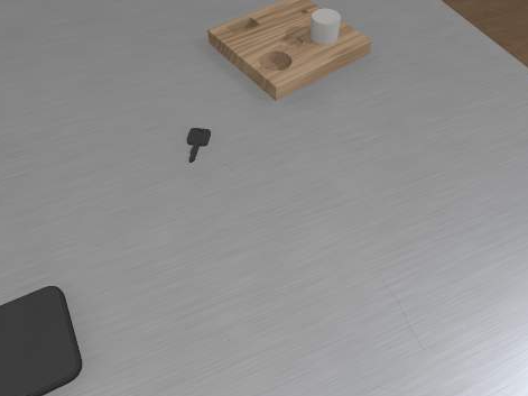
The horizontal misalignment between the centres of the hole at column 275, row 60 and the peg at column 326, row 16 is 0.07 m.
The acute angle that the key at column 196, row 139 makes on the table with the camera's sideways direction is 81°.
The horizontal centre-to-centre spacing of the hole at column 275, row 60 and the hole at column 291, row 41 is 0.04 m.
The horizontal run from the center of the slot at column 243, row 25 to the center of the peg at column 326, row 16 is 0.09 m.
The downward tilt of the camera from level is 53°.
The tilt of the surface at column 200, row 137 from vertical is 90°.
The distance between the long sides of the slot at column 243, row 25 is 0.02 m.
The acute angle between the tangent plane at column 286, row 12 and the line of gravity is 90°.
